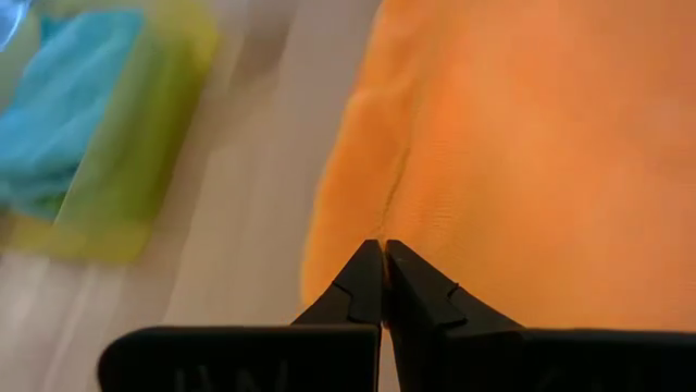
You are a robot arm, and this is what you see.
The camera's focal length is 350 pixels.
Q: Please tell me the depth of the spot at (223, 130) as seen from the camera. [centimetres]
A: about 28.2 centimetres
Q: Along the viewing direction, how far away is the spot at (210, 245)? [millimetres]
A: about 242 millimetres
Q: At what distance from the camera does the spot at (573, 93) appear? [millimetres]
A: about 194 millimetres
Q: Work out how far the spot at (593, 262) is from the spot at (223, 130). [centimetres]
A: about 26.1 centimetres
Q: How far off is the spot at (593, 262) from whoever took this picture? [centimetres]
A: about 16.1 centimetres
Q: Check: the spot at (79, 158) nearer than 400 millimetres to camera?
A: yes
